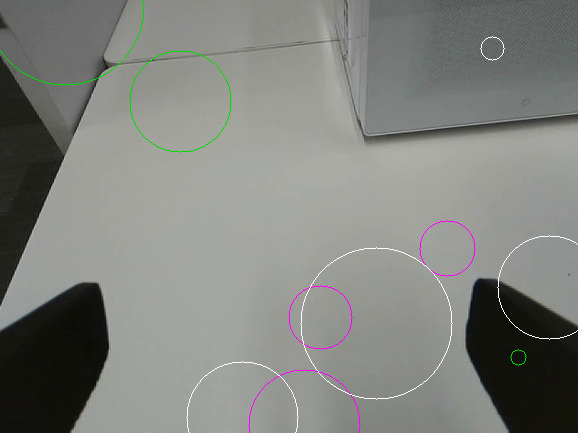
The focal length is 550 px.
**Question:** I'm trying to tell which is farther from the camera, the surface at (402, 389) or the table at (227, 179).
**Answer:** The table at (227, 179)

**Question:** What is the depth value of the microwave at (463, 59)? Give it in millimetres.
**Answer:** Roughly 362 millimeters

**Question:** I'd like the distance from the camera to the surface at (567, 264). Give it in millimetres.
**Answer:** Roughly 318 millimeters

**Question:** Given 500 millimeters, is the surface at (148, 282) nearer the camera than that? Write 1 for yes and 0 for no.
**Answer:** 1

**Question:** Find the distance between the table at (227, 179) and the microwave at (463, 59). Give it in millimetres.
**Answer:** Roughly 178 millimeters

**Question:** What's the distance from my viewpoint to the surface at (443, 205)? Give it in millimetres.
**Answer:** Roughly 357 millimeters

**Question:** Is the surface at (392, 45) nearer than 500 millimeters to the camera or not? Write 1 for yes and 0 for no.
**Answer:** 1

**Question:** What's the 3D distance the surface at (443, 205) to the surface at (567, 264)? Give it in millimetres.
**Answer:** Roughly 79 millimeters

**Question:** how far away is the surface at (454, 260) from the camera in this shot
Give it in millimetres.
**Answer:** Roughly 326 millimeters

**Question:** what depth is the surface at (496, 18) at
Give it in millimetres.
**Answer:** Roughly 340 millimeters

